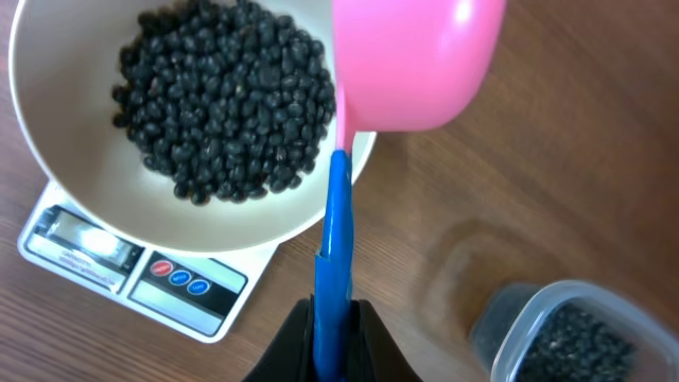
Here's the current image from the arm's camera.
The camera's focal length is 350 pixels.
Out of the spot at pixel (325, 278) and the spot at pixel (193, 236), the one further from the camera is the spot at pixel (193, 236).
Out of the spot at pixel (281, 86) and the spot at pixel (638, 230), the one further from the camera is the spot at pixel (638, 230).
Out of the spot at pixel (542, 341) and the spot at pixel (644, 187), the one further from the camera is the spot at pixel (644, 187).
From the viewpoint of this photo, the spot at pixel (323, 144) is 22.9 cm away.
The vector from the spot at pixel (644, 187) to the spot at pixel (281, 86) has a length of 36.4 cm.
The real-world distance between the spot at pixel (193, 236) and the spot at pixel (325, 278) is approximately 12.9 cm.
